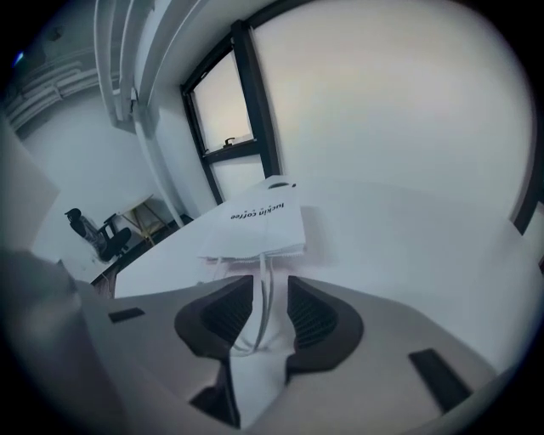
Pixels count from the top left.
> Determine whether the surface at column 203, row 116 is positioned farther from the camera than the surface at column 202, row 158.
No
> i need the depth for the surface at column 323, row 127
54.5 centimeters
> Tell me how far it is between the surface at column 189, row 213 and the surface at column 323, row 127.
210.0 centimeters
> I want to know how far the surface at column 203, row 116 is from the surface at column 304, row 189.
129.6 centimeters
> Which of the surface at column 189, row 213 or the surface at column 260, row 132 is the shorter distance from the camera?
The surface at column 260, row 132
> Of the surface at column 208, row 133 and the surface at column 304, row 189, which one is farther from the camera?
The surface at column 208, row 133
